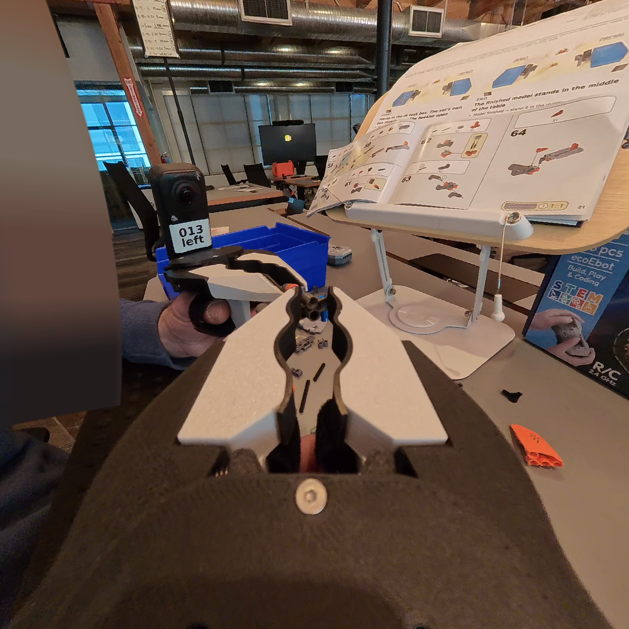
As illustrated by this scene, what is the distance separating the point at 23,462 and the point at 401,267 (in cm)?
64.6

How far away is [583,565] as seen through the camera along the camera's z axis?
0.171 meters

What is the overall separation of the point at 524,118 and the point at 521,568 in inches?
15.04

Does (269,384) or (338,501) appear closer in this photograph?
(338,501)

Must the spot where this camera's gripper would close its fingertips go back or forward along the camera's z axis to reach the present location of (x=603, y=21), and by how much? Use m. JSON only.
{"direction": "forward", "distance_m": 0.114}

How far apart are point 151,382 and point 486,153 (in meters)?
0.460

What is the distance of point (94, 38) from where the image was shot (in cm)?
388.2

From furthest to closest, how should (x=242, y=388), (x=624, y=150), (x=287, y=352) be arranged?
(x=624, y=150) > (x=287, y=352) > (x=242, y=388)

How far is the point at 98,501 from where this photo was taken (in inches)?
2.04

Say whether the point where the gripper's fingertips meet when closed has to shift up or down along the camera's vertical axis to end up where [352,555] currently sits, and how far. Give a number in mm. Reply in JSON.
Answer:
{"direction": "down", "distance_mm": 54}

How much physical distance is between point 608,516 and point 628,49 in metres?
0.398

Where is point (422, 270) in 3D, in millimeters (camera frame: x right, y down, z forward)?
(241, -98, 589)

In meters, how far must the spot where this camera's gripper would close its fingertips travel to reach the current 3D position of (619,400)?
0.351

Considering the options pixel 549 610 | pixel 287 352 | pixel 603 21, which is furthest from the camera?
pixel 603 21

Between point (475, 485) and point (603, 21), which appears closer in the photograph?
point (475, 485)

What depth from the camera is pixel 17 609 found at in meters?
0.159

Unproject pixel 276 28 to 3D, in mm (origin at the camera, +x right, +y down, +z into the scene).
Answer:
(-529, -3955, 3655)

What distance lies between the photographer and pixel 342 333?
0.102m

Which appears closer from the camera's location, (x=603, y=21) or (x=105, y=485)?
(x=105, y=485)

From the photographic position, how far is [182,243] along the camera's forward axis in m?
0.268

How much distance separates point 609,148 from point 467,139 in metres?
0.122

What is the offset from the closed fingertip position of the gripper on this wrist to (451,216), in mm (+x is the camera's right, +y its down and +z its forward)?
(140, -85, 117)

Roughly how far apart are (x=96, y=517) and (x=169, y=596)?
0.075 ft

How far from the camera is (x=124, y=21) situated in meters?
3.735

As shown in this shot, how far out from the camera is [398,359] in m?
0.086

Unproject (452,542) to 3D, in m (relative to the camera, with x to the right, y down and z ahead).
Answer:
(0.023, 0.038, 0.044)

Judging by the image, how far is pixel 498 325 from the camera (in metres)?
0.392
